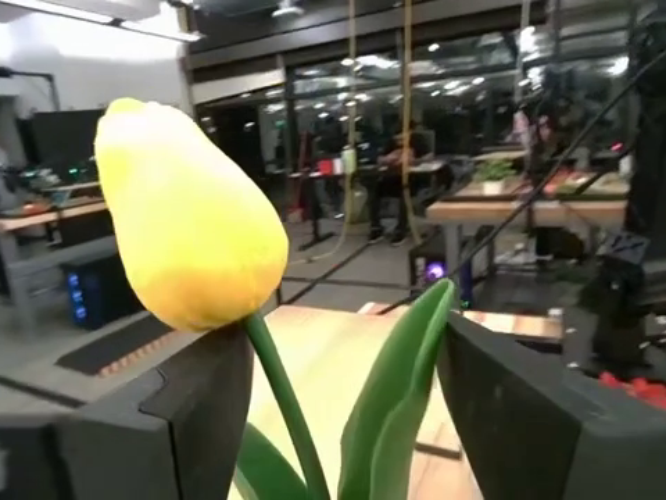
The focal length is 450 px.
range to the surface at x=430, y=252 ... 97.4in
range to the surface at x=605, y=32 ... 156.5in
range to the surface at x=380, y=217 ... 180.9in
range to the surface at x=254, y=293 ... 3.6in
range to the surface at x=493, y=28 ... 165.4in
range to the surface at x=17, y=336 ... 119.9in
